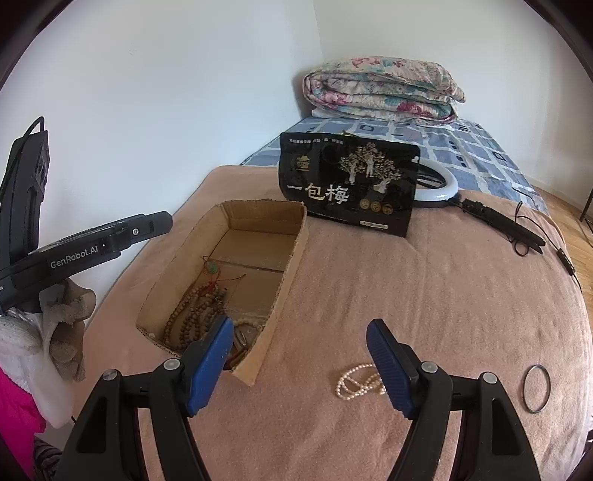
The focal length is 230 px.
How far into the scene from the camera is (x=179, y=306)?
302 mm

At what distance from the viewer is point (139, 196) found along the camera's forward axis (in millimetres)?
425

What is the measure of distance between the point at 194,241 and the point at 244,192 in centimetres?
21.8

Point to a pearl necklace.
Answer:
(354, 383)

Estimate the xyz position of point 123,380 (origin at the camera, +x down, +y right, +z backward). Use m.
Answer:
(0.052, -0.067, -0.057)

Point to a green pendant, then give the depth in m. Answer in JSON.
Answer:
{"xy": [212, 268], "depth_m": 0.354}

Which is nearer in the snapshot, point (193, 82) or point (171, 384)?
point (171, 384)

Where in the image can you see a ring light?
(438, 189)

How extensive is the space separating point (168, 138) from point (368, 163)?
1.507 ft

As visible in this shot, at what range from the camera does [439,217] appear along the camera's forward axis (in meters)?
0.374

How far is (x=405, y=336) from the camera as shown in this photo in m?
0.232

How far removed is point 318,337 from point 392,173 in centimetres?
25.2

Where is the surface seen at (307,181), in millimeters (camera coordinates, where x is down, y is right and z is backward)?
(-101, 19, -382)

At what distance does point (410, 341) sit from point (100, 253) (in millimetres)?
301

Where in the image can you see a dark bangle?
(536, 388)

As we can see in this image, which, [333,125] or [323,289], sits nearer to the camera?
[323,289]

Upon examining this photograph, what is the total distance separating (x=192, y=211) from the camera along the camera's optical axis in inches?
19.84

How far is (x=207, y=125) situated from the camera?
0.560 m

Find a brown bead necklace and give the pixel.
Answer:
[191,316]

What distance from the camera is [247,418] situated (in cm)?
18.9

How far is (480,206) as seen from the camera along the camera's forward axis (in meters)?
0.345

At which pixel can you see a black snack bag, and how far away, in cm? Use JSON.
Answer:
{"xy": [352, 185], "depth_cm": 35.3}

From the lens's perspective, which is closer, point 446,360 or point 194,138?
point 446,360
